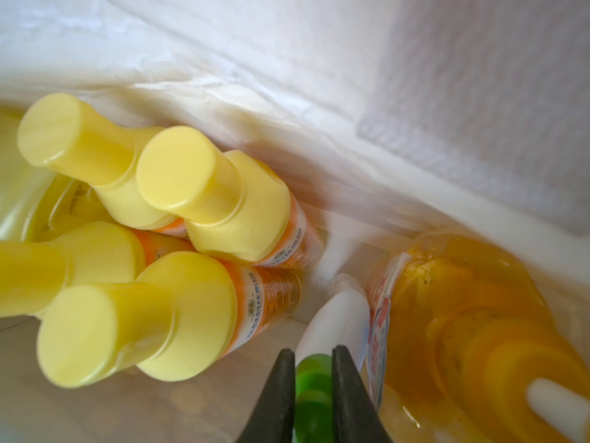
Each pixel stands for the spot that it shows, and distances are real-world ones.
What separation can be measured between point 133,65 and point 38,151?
0.05m

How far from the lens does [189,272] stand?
11.3cm

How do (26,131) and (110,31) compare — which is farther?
(26,131)

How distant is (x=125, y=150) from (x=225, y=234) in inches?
2.13

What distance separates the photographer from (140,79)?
96 millimetres

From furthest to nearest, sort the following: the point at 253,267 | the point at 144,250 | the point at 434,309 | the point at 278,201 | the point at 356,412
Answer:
the point at 253,267
the point at 144,250
the point at 278,201
the point at 434,309
the point at 356,412

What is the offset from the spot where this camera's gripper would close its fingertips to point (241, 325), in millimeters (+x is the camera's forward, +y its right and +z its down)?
(31, -34, -2)

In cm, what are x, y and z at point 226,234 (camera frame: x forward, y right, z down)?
(10.7, -2.8, 0.5)

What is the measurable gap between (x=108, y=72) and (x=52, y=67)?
2.1cm

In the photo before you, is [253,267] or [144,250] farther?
[253,267]

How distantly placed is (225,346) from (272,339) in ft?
0.58

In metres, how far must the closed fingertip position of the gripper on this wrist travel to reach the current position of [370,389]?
0.04

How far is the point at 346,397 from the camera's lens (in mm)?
68

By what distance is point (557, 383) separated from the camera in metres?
0.06

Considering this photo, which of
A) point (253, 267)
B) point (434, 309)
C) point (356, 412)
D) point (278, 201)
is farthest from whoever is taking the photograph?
point (253, 267)

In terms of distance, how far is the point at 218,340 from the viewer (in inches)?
4.40

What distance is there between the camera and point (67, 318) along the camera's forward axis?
0.262 feet

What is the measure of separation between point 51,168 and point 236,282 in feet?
0.27

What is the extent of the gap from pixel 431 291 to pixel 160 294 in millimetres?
109

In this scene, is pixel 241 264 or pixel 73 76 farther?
pixel 241 264

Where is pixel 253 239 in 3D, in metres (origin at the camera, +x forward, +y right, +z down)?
(0.113, -0.018, 0.007)

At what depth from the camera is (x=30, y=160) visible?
0.317 ft

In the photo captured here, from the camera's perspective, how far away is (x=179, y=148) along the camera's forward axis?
0.270 feet

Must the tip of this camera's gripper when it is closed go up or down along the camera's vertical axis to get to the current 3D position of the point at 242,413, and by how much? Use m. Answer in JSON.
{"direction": "down", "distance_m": 0.101}

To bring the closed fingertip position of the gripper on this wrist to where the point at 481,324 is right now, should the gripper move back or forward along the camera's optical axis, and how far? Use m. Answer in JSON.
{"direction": "back", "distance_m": 0.021}

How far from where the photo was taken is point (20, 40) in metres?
0.09

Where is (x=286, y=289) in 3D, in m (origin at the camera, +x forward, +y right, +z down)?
(0.217, -0.006, 0.055)
